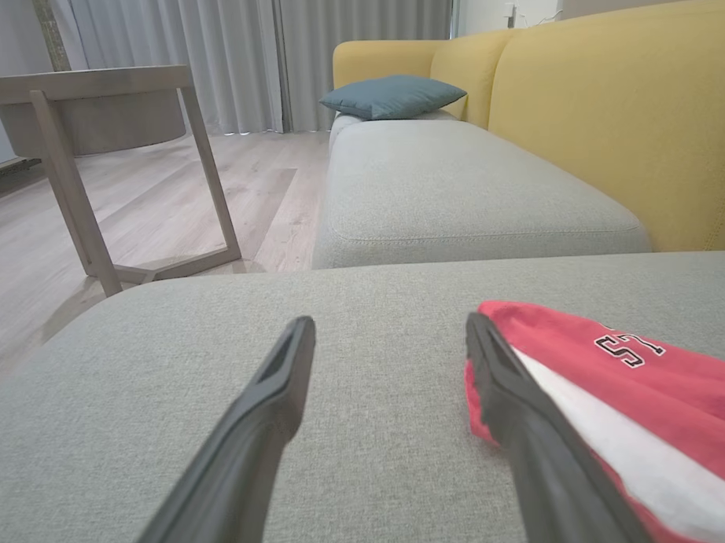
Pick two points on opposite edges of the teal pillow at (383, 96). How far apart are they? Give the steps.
True span ≈ 64.2 cm
Opposite edges: (321, 99), (465, 94)
Span in pixels = √((465 − 321)² + (99 − 94)²) = 144 px
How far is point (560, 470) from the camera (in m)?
0.063
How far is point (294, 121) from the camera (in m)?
3.414
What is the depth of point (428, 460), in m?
0.209
